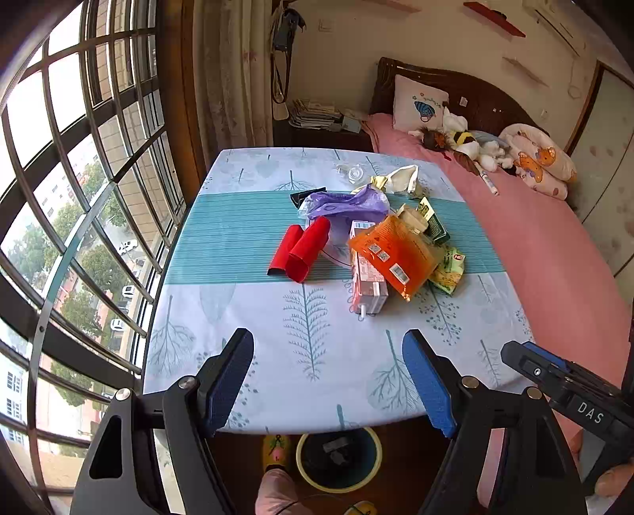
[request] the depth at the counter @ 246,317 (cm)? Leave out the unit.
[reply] 30.9
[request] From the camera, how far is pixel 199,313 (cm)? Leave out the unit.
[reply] 30.1
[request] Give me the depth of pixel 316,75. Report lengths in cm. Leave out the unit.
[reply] 114.3
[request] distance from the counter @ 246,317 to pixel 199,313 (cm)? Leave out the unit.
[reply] 7.1
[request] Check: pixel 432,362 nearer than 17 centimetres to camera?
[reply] Yes
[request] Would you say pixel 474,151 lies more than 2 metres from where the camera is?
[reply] No
